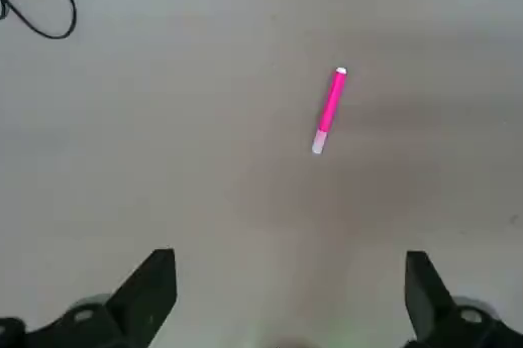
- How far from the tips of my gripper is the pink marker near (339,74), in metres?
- 0.425 metres
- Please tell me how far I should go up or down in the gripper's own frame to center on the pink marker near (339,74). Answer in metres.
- up 0.078 metres
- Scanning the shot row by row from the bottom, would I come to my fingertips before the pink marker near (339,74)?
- yes
